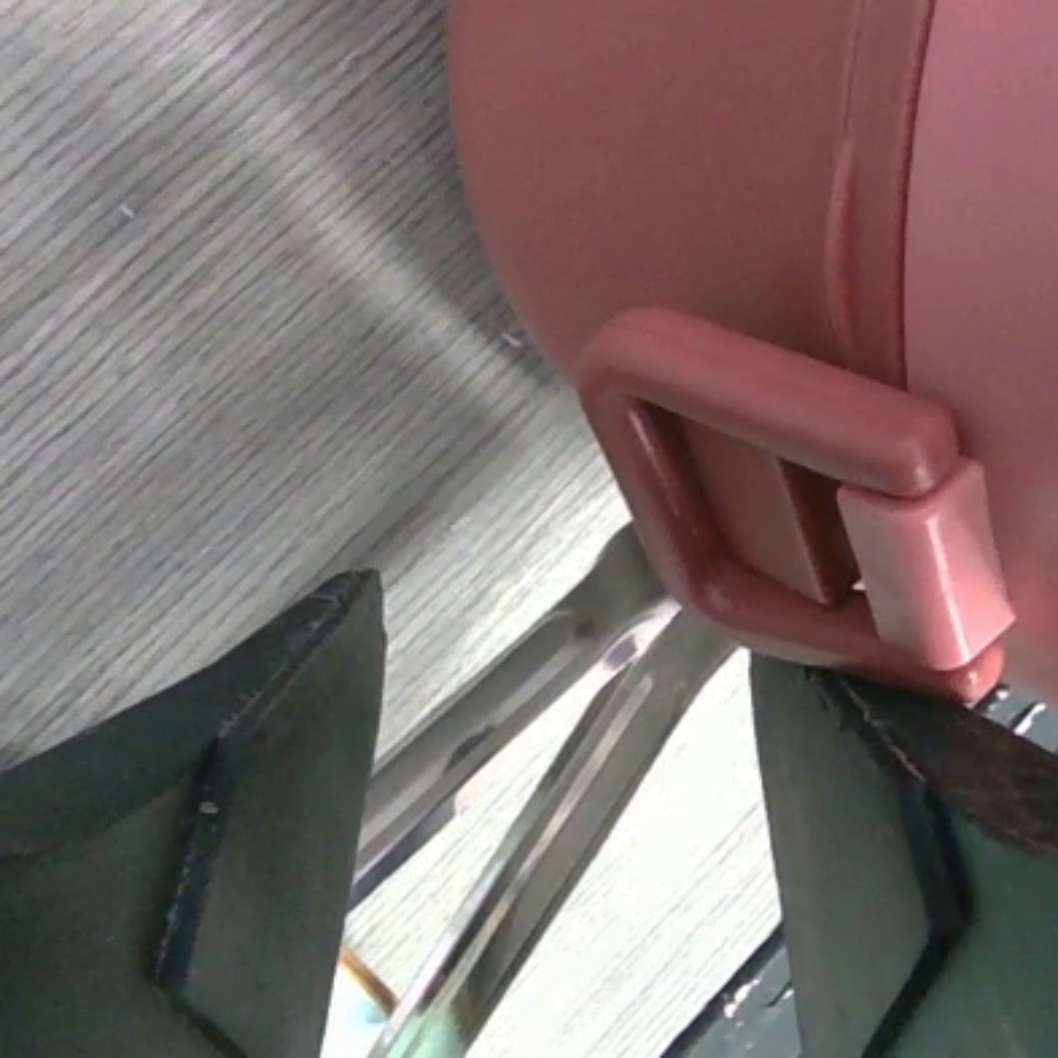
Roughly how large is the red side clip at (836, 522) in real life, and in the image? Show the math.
Physical span: about 3.8 cm
Edge pixels: (597, 439), (999, 579)
Span in the image = sqrt((999 - 597)^2 + (579 - 439)^2) = 426 px
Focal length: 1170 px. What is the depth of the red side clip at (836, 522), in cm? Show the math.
Distance from the camera = focal length * physical span / span in the image = 1170 * 3.8 / 426 = 10.4 cm
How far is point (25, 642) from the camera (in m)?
0.165
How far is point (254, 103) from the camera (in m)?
0.156
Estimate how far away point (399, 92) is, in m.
0.166
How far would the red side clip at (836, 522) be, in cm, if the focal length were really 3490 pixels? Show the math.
Distance from the camera = focal length * physical span / span in the image = 3490 * 3.8 / 426 = 31.1 cm
